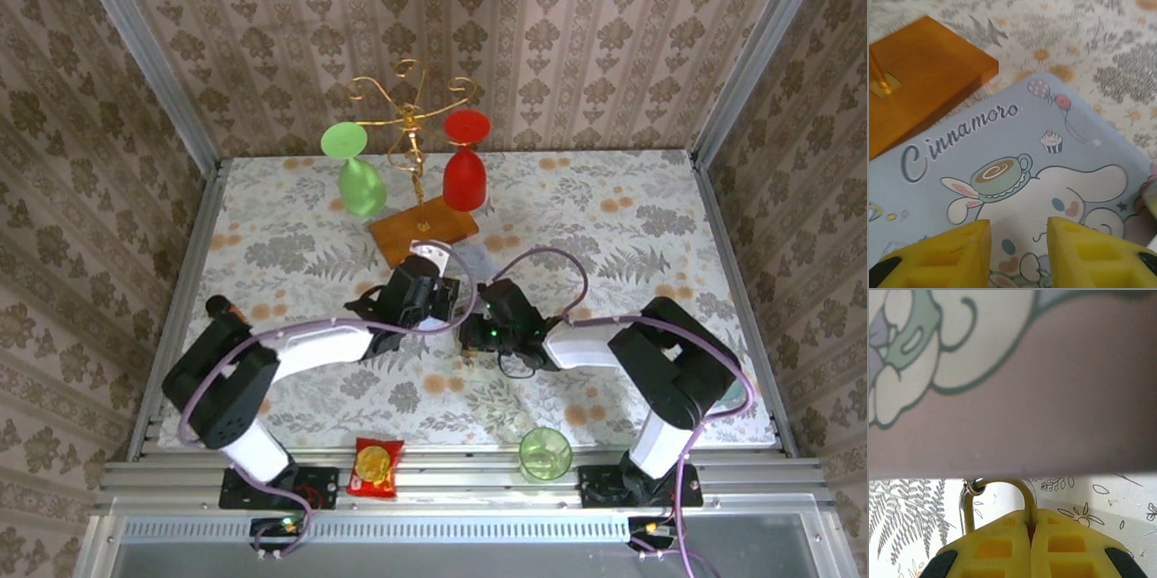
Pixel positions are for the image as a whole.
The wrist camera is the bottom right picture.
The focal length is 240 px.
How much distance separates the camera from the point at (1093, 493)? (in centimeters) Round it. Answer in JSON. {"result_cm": 9}
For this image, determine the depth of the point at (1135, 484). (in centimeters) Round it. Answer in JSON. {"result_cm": 8}
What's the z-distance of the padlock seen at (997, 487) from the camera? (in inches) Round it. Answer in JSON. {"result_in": 5}
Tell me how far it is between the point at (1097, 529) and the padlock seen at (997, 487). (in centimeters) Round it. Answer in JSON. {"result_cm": 5}
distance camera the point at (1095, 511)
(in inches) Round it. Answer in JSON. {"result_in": 4}
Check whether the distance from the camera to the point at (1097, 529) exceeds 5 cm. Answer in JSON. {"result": true}
